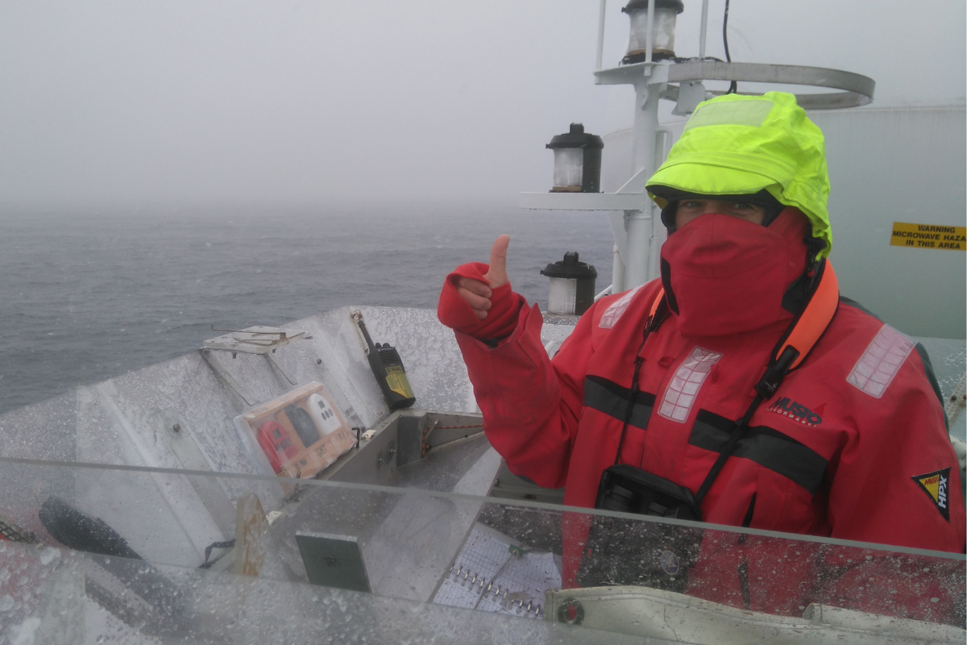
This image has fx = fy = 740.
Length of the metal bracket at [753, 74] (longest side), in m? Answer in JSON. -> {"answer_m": 1.04}
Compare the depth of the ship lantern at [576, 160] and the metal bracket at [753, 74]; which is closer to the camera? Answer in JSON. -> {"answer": "metal bracket"}
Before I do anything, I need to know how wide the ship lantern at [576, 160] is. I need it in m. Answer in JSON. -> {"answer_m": 0.19}
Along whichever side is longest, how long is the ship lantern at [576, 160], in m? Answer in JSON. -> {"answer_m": 0.29}
